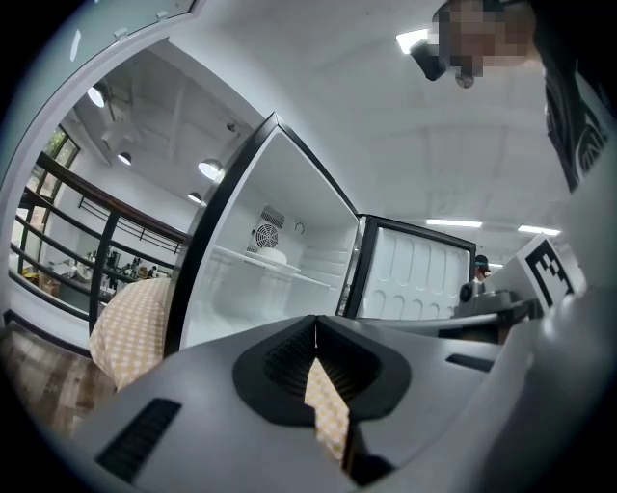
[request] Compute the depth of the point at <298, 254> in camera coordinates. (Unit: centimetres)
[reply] 56.8
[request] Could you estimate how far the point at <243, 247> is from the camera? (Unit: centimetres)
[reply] 40.5
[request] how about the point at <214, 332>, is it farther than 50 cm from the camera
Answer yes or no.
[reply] No.
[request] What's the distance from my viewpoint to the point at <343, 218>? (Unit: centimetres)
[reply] 47.4
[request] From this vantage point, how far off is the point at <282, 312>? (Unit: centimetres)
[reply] 52.1
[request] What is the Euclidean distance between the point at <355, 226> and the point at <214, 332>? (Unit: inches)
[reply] 19.0
